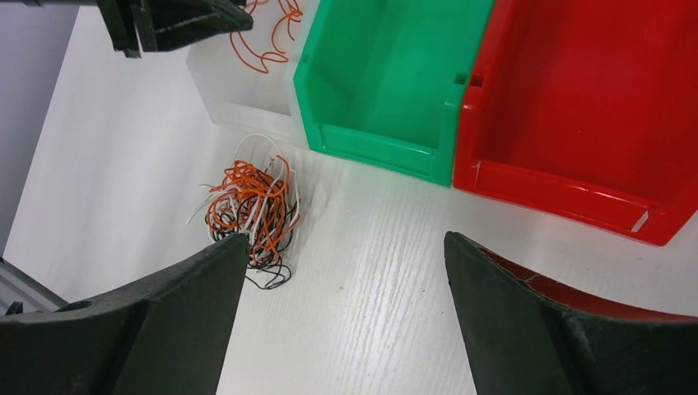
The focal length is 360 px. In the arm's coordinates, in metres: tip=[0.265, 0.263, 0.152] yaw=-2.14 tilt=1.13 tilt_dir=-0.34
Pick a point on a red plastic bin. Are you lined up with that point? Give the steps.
Red plastic bin: pixel (578, 148)
Going straight down, the gripper lands at: (423, 251)
Gap right in the picture ≈ 0.109 m
Gap up in the picture ≈ 0.067 m
Picture right, in the arm's axes = (cos(yaw), sin(yaw)) = (cos(-2.14), sin(-2.14)) = (-0.539, -0.842)
Picture up, in the arm's axes = (-sin(yaw), cos(yaw)) = (0.842, -0.539)
Move = gap right × picture right + gap up × picture up = 0.109 × (-0.539, -0.842) + 0.067 × (0.842, -0.539) = (-0.002, -0.128) m
Goal = tip + move = (0.265, 0.263) + (-0.002, -0.128) = (0.263, 0.135) m
Length of the move = √((-0.002)² + (-0.128)²) = 0.128 m
Lined up (within 0.02 m)? 0.128 ≥ 0.02, so no
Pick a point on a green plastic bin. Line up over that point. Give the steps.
Green plastic bin: pixel (381, 78)
Going straight down, the gripper lands at: (423, 251)
Gap right in the picture ≈ -0.030 m
Gap up in the picture ≈ 0.151 m
Picture right, in the arm's axes = (cos(yaw), sin(yaw)) = (cos(-2.14), sin(-2.14)) = (-0.539, -0.842)
Picture up, in the arm's axes = (-sin(yaw), cos(yaw)) = (0.842, -0.539)
Move = gap right × picture right + gap up × picture up = -0.030 × (-0.539, -0.842) + 0.151 × (0.842, -0.539) = (0.143, -0.056) m
Goal = tip + move = (0.265, 0.263) + (0.143, -0.056) = (0.408, 0.207) m
Length of the move = √(0.143² + (-0.056)²) = 0.154 m
Lined up already (within 0.02 m)? 0.154 ≥ 0.02, so no
